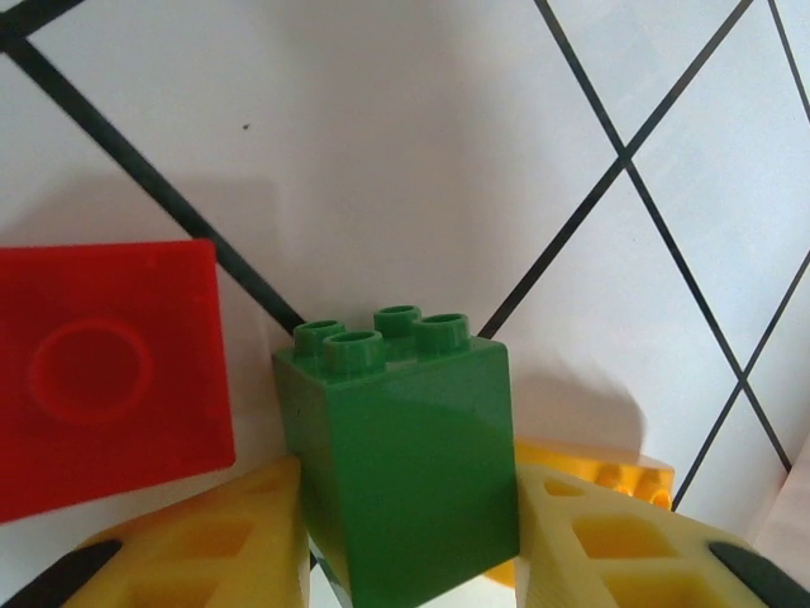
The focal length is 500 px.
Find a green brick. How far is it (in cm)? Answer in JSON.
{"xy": [398, 411], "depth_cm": 7.4}
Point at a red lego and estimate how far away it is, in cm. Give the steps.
Location: (114, 380)
Edge pixels: (106, 244), (117, 492)
Size in the image = sqrt((117 - 106)^2 + (492 - 244)^2) = 248 px
True size ≈ 3.2 cm
Distance from the camera = focal length * true size / size in the image = 500 * 3.2 / 248 = 6.5 cm
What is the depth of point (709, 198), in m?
0.164
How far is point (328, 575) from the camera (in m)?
0.086
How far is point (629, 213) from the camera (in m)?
0.145
